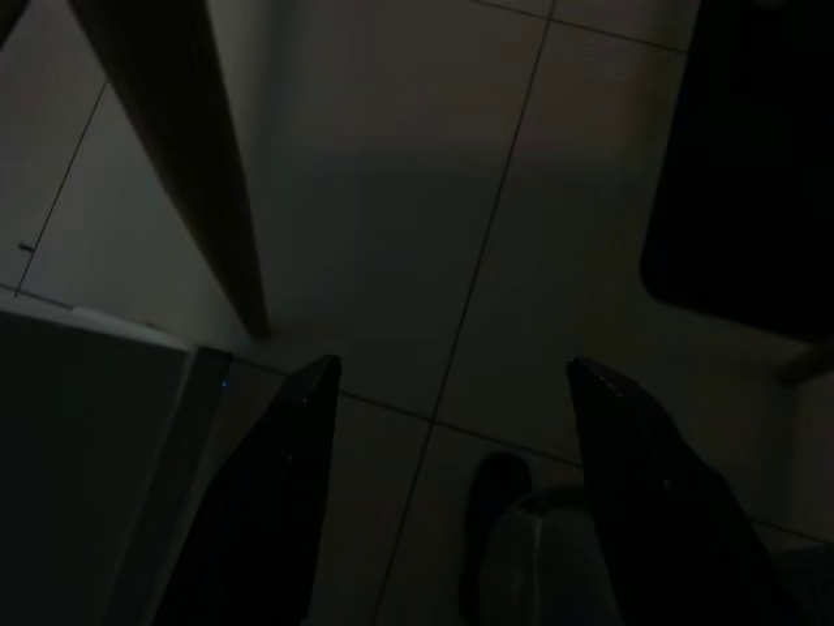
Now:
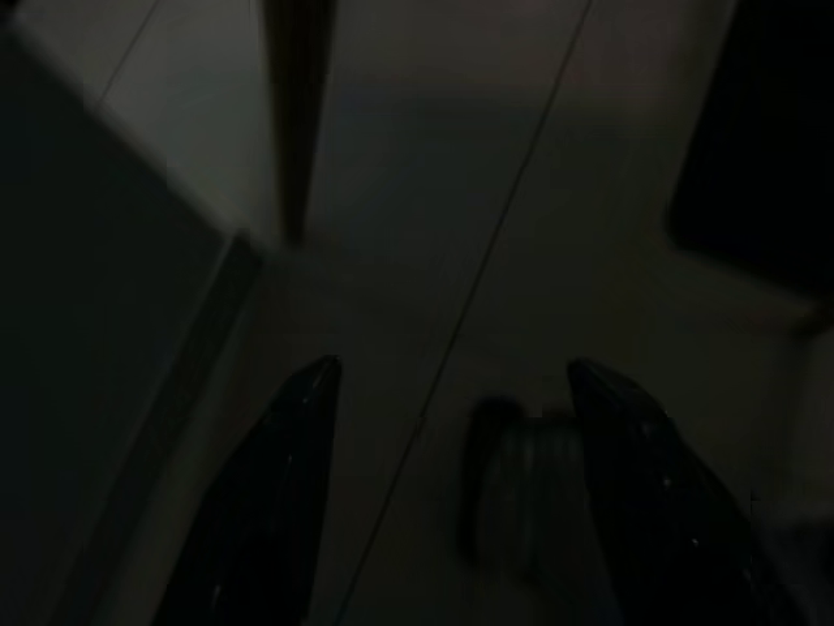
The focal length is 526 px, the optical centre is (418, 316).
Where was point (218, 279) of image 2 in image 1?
[184, 390]
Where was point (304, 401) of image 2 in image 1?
on the gripper
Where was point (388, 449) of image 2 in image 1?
[376, 542]
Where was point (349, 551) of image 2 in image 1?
out of view
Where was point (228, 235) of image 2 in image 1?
[191, 348]
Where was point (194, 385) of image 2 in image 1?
[172, 494]
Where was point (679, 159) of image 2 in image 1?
[653, 208]
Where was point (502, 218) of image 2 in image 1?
[474, 289]
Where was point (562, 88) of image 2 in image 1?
[527, 142]
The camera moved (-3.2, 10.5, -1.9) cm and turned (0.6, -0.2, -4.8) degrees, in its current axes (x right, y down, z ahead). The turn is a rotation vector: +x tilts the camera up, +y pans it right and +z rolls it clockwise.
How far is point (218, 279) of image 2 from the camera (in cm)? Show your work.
In image 1: (184, 390)
Lens distortion: small
Without the rotation = (184, 390) rotated by (-0.6, 0.2, 4.8) degrees = (180, 376)
Disparity in y = 376 - 279 = 97 px
Pixels from centre = 376 - 316 = 60 px
Depth = (focal length * move down - pixels from centre * move ahead) / disparity = (526 * 10.5 - 60 * (-1.9)) / 97 = (5523 - (-114)) / 97 = 5637 / 97 = 58.1 cm
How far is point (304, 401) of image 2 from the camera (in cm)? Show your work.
In image 1: it moves with the camera, so can't triangulate
Depth by eye ≈ 8.9 cm
